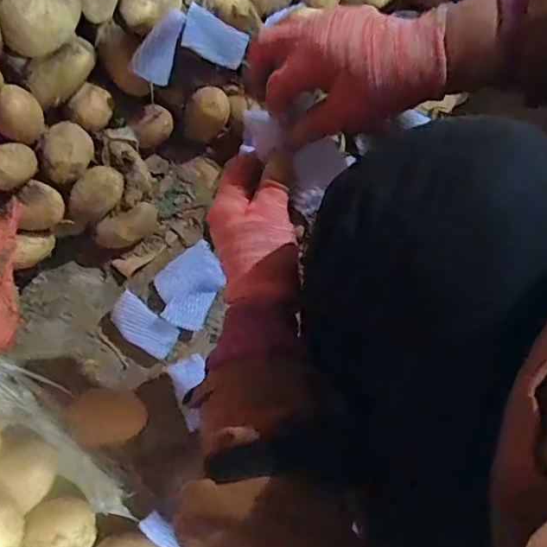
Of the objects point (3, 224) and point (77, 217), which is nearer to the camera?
point (3, 224)

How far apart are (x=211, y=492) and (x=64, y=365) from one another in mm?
442

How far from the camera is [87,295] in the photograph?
28.22 inches

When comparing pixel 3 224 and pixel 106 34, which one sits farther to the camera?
pixel 106 34

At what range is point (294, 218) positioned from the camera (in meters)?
0.42

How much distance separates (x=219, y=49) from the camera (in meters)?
0.70

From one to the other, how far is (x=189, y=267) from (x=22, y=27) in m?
0.35

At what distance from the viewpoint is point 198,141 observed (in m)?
0.78

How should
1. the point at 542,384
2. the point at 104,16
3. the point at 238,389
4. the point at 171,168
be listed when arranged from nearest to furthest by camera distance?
the point at 542,384, the point at 238,389, the point at 104,16, the point at 171,168

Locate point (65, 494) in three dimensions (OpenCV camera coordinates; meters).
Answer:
(-0.255, 0.270, 0.630)

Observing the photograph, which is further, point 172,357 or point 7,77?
point 172,357

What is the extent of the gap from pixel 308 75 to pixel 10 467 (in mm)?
554

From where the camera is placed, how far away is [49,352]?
0.69m

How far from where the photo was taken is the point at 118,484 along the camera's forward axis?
657mm

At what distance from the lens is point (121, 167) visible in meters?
0.69

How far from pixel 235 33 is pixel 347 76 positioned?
0.40m

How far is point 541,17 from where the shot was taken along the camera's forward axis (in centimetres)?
32.1

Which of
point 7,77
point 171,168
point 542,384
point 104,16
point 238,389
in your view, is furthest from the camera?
point 171,168

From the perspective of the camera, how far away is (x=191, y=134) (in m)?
0.77

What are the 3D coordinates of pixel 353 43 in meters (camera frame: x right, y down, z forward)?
(0.052, -0.152, 0.350)

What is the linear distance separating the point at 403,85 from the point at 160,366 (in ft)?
1.57

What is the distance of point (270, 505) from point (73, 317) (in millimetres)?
494

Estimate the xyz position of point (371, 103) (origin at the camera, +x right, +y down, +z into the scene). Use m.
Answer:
(0.068, -0.119, 0.372)
